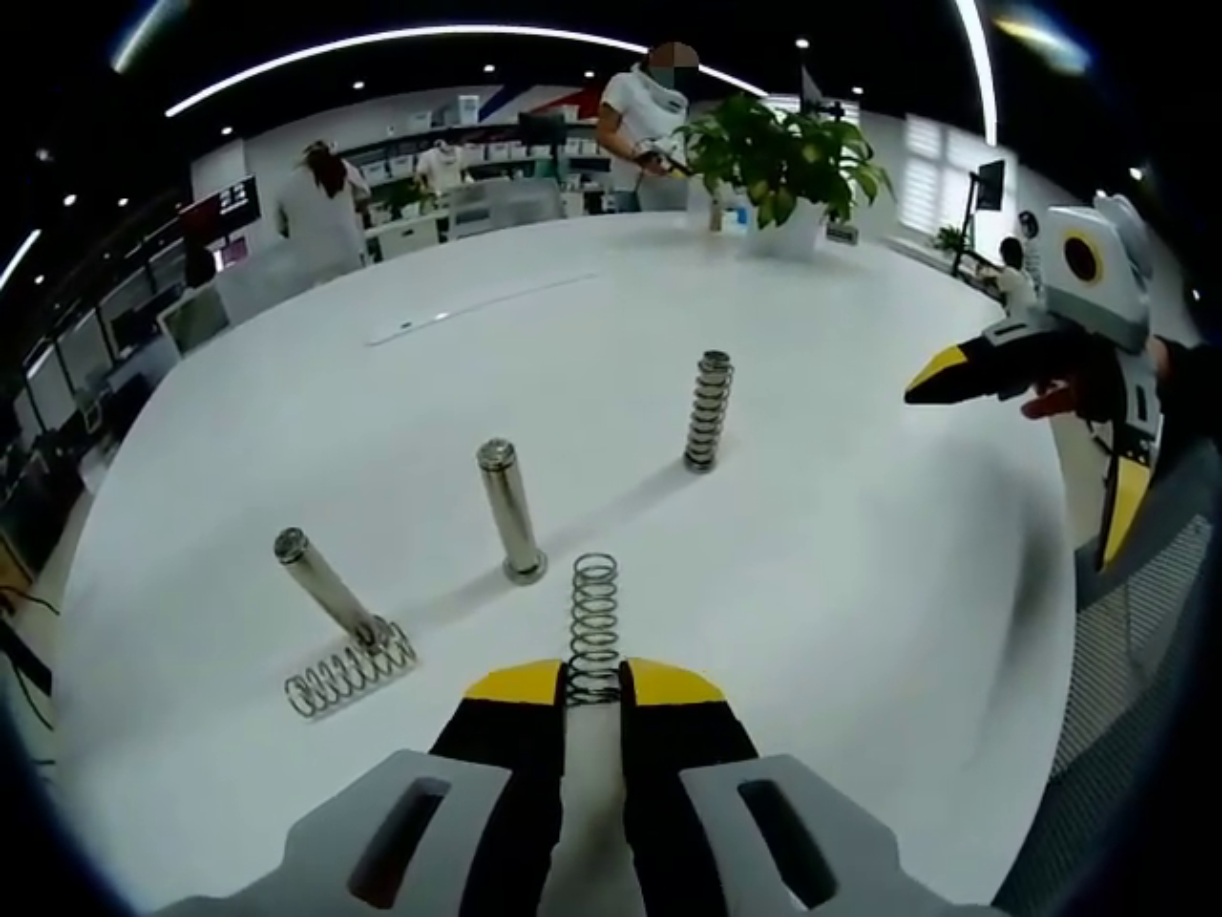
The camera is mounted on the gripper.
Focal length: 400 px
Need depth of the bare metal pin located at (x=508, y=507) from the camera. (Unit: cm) 12.4
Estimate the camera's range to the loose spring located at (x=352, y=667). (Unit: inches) 4.6
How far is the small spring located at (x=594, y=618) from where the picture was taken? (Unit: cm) 13.7
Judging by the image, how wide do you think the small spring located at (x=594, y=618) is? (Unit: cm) 1.7
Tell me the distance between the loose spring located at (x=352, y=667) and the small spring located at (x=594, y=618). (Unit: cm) 9.5
